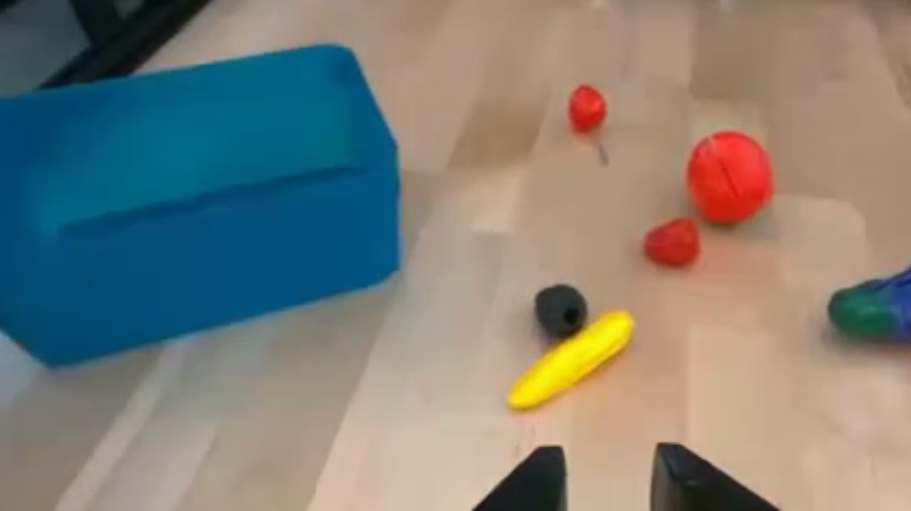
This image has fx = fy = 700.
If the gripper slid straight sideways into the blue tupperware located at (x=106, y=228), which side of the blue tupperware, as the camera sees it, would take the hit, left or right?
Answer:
Right
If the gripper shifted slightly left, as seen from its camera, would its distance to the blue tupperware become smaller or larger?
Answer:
Smaller
